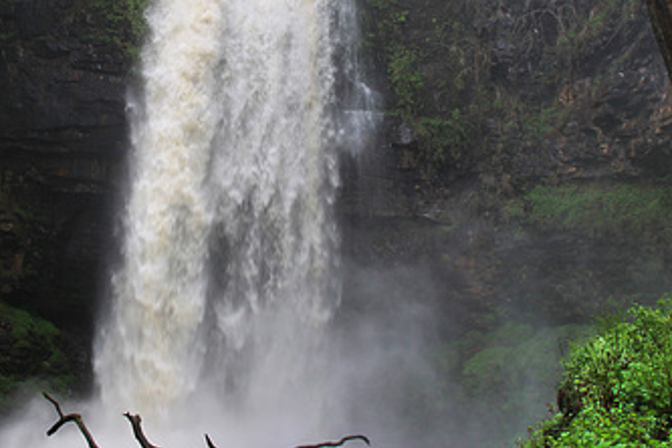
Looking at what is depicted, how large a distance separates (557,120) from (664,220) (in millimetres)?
2969

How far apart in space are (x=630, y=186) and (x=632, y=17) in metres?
3.48

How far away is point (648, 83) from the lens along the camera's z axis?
16.1m

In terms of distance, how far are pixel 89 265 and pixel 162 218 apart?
212cm

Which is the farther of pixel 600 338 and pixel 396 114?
pixel 396 114

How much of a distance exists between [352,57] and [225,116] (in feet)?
10.9

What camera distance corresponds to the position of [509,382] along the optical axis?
15356mm

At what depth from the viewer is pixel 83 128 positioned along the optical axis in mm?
15315

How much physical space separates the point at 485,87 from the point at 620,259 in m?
4.68

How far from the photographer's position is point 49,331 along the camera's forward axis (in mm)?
16020

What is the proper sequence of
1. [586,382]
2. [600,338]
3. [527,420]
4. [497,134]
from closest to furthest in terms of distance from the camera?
[586,382] → [600,338] → [527,420] → [497,134]

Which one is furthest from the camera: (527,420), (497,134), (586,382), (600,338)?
(497,134)

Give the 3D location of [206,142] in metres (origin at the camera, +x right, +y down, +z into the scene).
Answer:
(-2.76, -1.74, 15.80)

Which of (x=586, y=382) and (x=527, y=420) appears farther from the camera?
(x=527, y=420)

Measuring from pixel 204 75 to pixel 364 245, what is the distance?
5.08m

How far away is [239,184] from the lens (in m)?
15.8

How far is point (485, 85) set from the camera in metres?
17.7

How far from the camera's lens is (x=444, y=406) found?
15.7 m

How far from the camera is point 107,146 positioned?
15.6 meters

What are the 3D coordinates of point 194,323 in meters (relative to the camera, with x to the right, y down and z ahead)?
(-2.88, 2.02, 15.22)

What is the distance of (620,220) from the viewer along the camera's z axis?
16177 mm

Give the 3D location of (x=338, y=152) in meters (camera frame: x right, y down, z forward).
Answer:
(0.01, -1.56, 16.39)

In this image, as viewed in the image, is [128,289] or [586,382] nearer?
[586,382]
